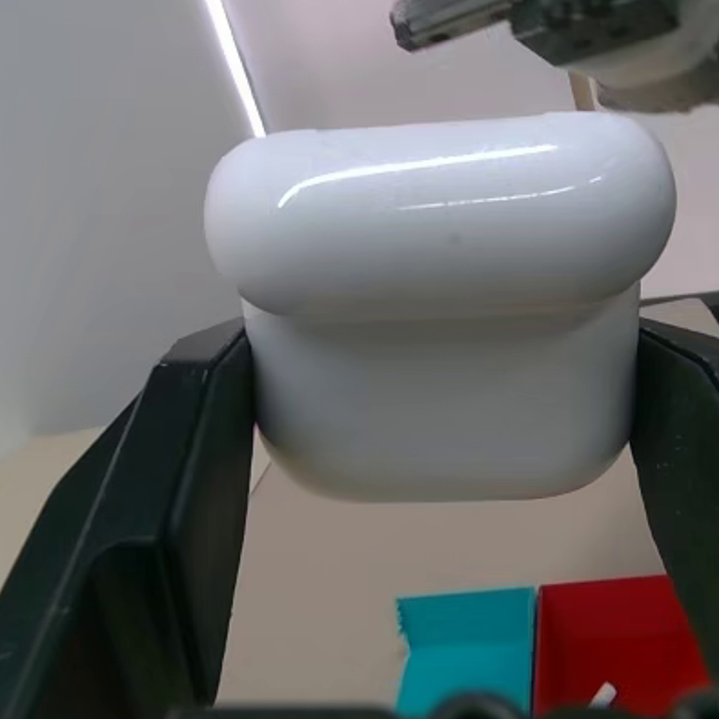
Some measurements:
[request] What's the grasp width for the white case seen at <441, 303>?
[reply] 4.8cm
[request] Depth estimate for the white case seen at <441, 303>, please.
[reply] 7.8cm
